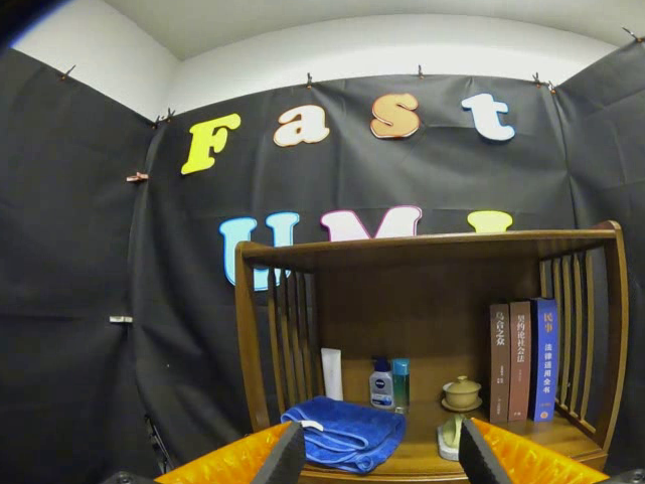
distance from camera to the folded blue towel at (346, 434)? 42.1 centimetres
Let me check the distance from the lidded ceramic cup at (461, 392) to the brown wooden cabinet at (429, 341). 16.3 centimetres
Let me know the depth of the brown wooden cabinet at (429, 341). 69.4 centimetres
